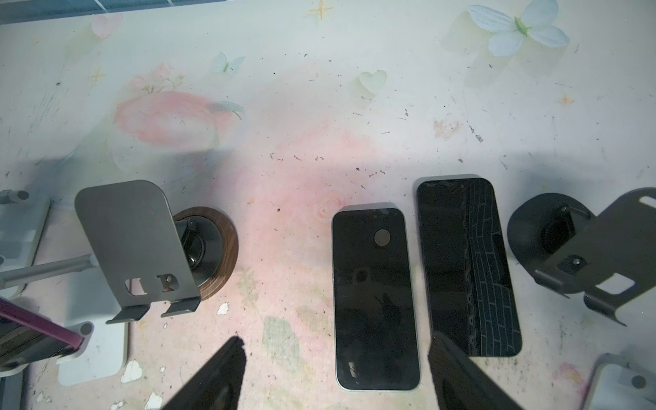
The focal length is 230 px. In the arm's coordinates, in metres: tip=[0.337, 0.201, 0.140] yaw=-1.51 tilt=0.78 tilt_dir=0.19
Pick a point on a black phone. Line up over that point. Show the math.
Black phone: pixel (377, 352)
Going straight down, the gripper lands at: (348, 317)
Offset right in the image ≈ 0.023 m
Offset up in the image ≈ -0.025 m
Image right, in the arm's axes = (cos(yaw), sin(yaw)) = (cos(-1.51), sin(-1.51)) = (0.061, -0.998)
Image up, in the arm's axes = (-sin(yaw), cos(yaw)) = (0.998, 0.061)
Move = offset right × image right + offset up × image up = 0.023 × (0.061, -0.998) + (-0.025) × (0.998, 0.061) = (-0.024, -0.024) m
New position = tip + move = (0.337, 0.201) + (-0.024, -0.024) = (0.313, 0.177) m
Distance to move = √((-0.024)² + (-0.024)²) = 0.034 m
Lined up before the move (within 0.02 m)? 0.034 ≥ 0.02, so no
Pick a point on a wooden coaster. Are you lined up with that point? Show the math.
Wooden coaster: pixel (219, 278)
Going straight down, the gripper lands at: (348, 317)
Offset right in the image ≈ -0.127 m
Offset up in the image ≈ 0.034 m
Image right, in the arm's axes = (cos(yaw), sin(yaw)) = (cos(-1.51), sin(-1.51)) = (0.061, -0.998)
Image up, in the arm's axes = (-sin(yaw), cos(yaw)) = (0.998, 0.061)
Move = offset right × image right + offset up × image up = -0.127 × (0.061, -0.998) + 0.034 × (0.998, 0.061) = (0.026, 0.129) m
New position = tip + move = (0.337, 0.201) + (0.026, 0.129) = (0.363, 0.330) m
Distance to move = √(0.026² + 0.129²) = 0.132 m
Lined up (within 0.02 m)? 0.132 ≥ 0.02, so no
